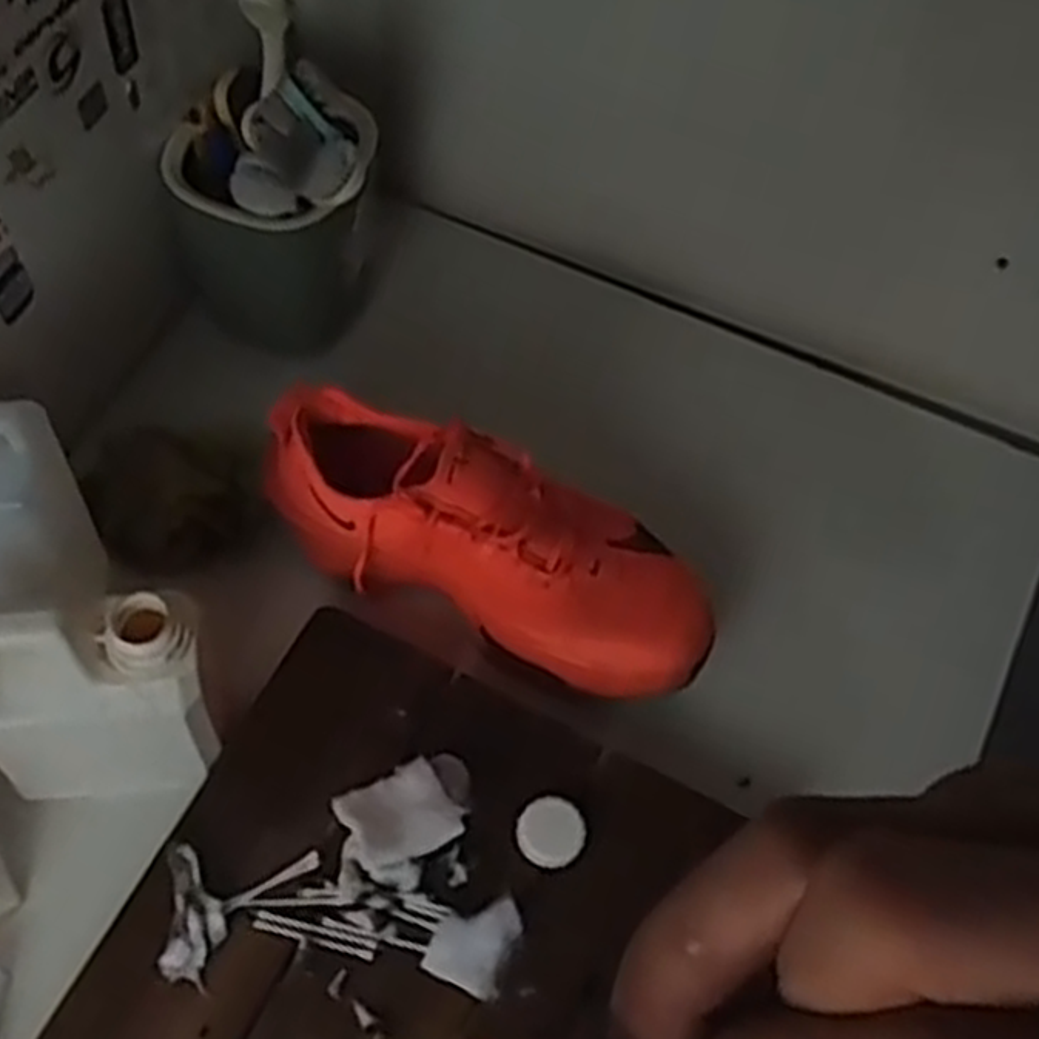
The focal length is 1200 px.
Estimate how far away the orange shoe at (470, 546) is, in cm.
70.8
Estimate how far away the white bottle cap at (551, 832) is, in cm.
63.4
